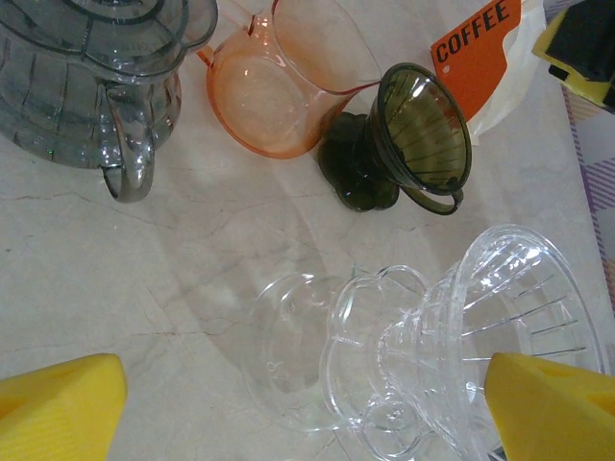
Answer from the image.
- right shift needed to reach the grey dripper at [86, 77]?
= no
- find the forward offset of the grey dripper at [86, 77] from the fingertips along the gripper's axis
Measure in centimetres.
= 10.9
